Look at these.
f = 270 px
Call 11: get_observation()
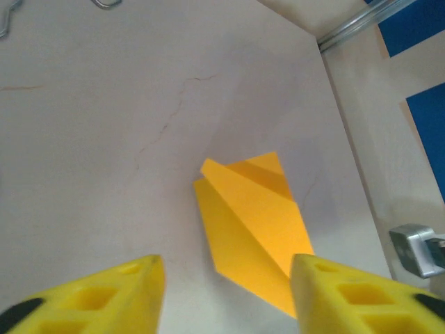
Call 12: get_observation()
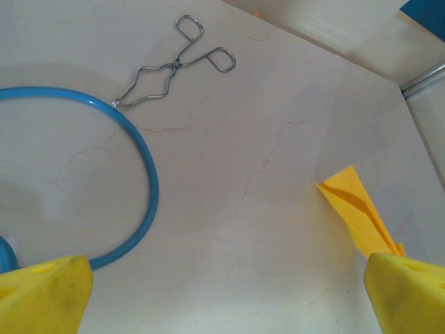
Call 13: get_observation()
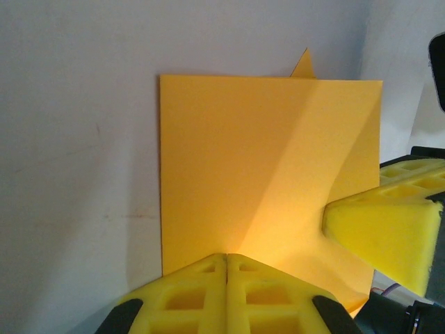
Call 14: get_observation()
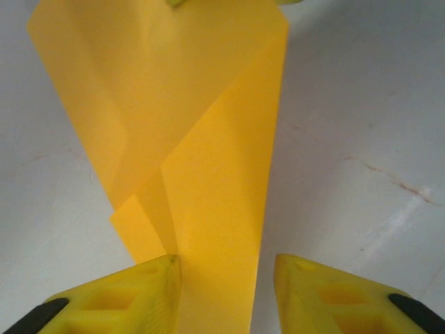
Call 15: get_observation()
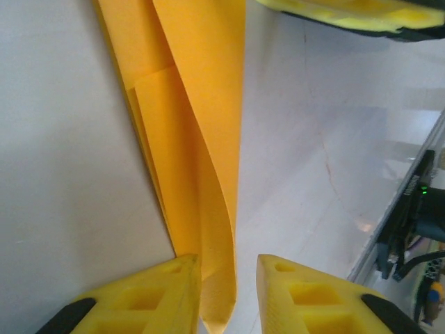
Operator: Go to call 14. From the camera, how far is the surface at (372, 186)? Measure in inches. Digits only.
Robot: 4.5
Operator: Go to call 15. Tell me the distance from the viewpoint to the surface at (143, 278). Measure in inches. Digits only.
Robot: 2.9
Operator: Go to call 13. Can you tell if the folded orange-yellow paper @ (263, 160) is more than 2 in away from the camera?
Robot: Yes.
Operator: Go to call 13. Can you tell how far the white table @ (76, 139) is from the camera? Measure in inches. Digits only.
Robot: 1.9
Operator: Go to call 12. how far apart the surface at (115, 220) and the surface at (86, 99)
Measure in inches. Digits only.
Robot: 4.9
